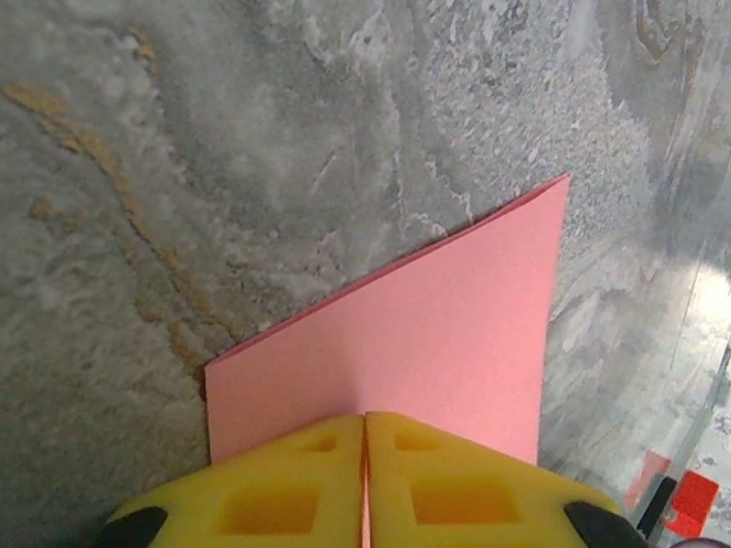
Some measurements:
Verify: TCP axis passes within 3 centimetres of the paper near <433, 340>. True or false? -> true
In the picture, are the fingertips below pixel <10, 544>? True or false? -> false
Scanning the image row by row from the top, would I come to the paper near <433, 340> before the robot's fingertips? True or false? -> true
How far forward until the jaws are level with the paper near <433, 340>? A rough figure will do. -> approx. 2 centimetres
